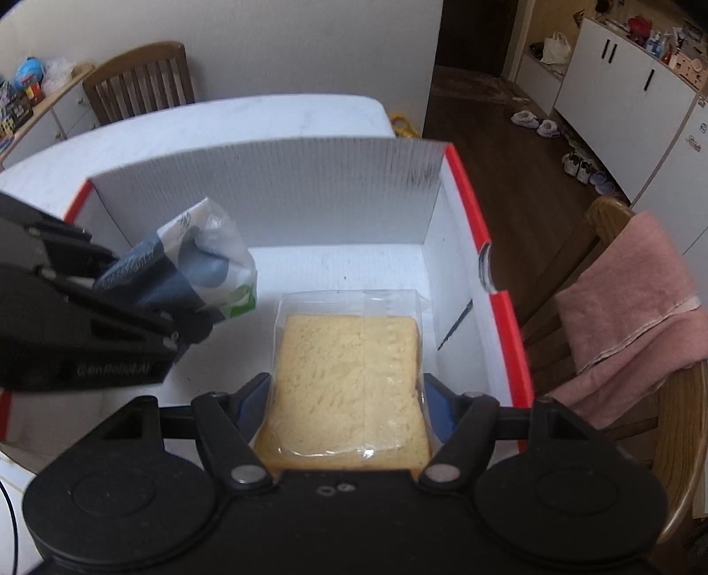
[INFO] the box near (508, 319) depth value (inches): 5.3
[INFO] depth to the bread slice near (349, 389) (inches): 5.3
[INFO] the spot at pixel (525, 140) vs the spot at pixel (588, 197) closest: spot at pixel (588, 197)
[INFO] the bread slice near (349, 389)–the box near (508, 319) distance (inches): 3.0
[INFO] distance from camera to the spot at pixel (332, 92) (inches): 41.5
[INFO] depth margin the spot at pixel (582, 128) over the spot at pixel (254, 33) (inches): 27.2
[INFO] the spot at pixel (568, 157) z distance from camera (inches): 61.8
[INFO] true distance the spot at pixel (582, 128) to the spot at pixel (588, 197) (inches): 20.3
